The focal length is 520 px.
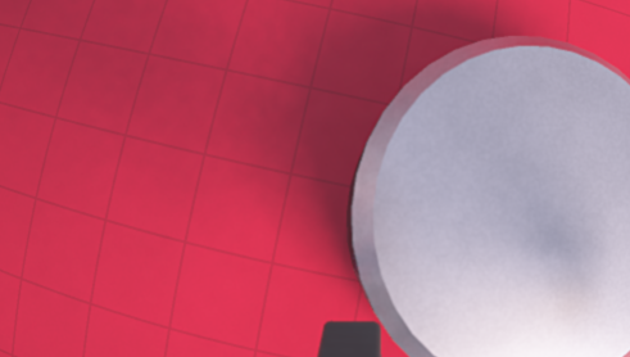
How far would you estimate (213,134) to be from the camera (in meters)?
0.142

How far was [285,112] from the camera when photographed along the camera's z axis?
14.2 cm

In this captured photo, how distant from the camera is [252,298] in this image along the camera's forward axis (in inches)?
5.42

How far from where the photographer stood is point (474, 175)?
0.105 meters

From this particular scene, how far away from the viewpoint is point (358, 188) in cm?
10.8

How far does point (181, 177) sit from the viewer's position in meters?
0.141

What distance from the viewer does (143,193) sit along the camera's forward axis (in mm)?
141

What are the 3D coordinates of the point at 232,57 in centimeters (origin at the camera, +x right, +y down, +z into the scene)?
(-2.4, -3.4, 14.4)

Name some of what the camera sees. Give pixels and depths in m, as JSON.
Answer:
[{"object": "can", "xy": [519, 217], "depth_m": 0.104}]

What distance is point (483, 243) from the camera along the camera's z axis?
103mm

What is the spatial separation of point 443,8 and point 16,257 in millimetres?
148

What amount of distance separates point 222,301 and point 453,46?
0.096 metres

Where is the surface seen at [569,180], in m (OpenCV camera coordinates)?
(0.055, 0.001, 0.104)
